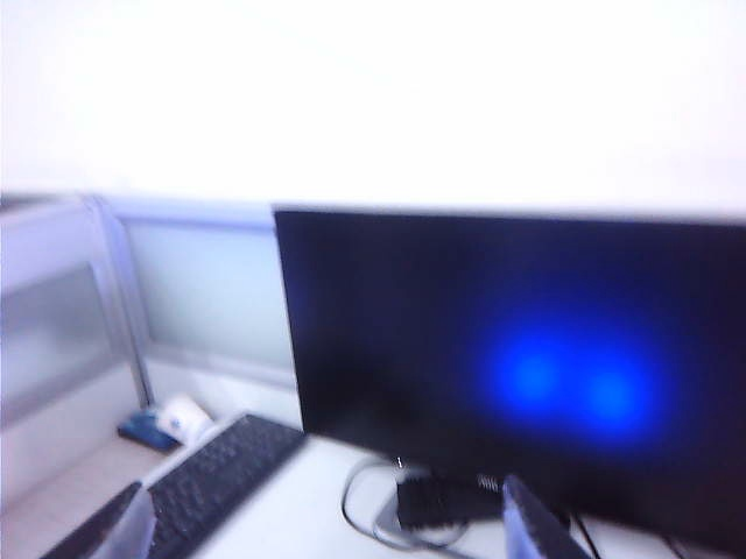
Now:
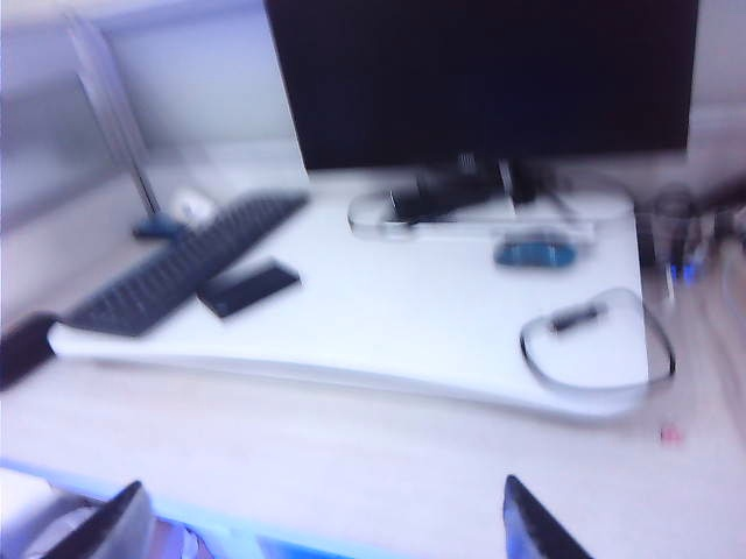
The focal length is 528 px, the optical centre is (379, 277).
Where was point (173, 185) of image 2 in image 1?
[169, 388]
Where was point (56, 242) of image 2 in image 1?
[24, 452]
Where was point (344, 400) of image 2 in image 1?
out of view
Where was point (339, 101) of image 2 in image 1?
[349, 379]
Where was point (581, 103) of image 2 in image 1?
[635, 472]
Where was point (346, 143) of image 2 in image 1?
[351, 420]
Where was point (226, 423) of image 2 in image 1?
out of view
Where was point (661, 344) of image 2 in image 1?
out of view
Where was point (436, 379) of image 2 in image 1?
out of view
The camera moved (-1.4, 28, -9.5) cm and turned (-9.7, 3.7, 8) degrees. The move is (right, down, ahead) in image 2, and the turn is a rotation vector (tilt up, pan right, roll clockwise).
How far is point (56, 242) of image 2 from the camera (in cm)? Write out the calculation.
Same point in image 1: (24, 452)
Lens distortion: small
Without the rotation = (24, 452) rotated by (9.7, -3.7, -8) degrees = (13, 412)
Shift in y = 412 - 242 = 170 px
Pixels from centre = 412 - 277 = 135 px
Depth = (focal length × move down - pixels from centre × move ahead) / shift = (528 × 28 - 135 × (-9.5)) / 170 = (14784 - (-1282.5)) / 170 = 16066.5 / 170 = 94.5 cm
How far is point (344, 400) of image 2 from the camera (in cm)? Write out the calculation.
Same point in image 1: out of view, so can't triangulate
Estimated depth ≈ 58.2 cm
